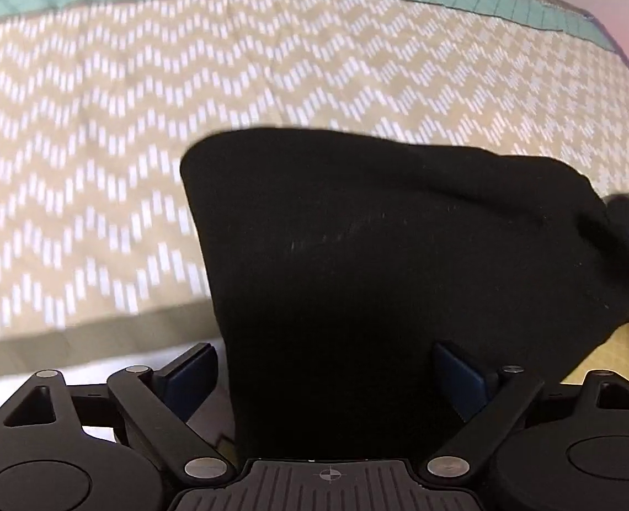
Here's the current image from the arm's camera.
**Find a bed. Give the pixel, then the depth in inches.**
(63,139), 7.8 in

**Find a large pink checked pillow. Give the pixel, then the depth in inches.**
no large pink checked pillow visible

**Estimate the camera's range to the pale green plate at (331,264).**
no pale green plate in view

